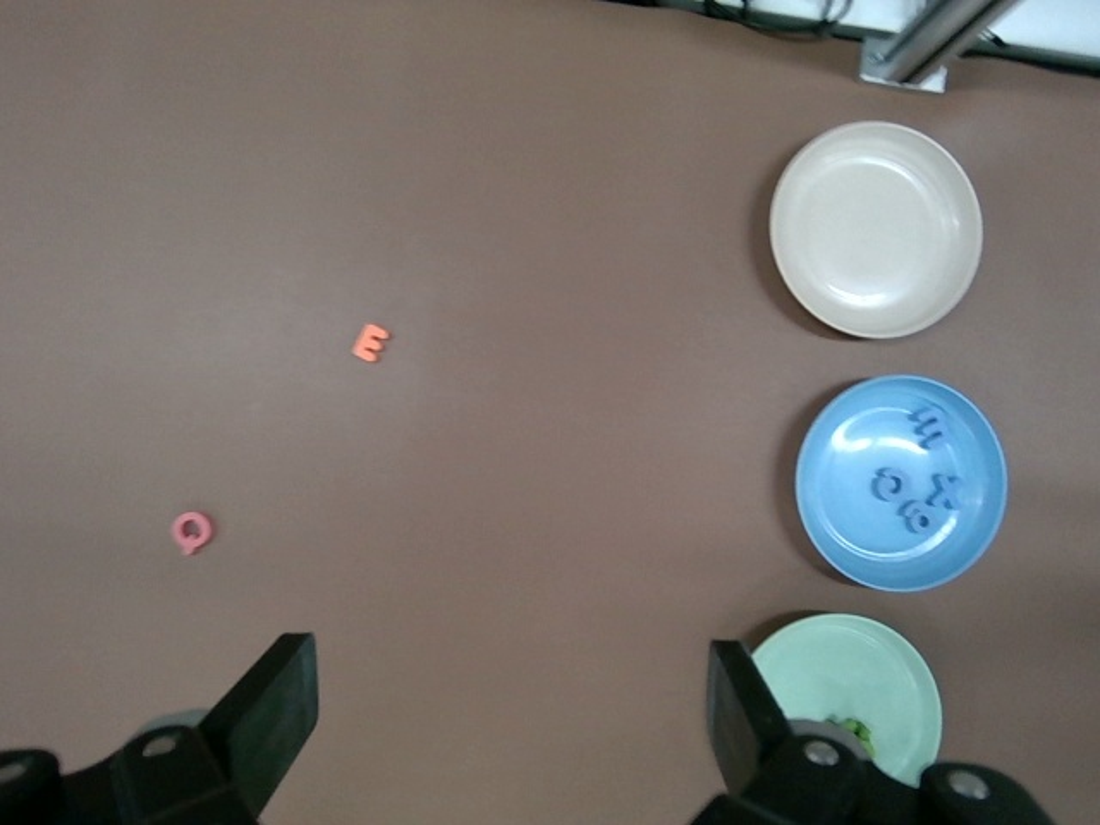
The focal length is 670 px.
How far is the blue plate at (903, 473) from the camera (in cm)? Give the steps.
Physical span ≈ 19.5 cm
Opposite edges: (901, 377), (901, 590)
Apparent span = 590 - 377 = 213 px
Distance = focal length × physical span / apparent span = 670 × 19.5 / 213 = 61.3 cm
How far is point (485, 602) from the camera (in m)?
0.614
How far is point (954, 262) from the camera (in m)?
0.619
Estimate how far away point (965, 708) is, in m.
0.629
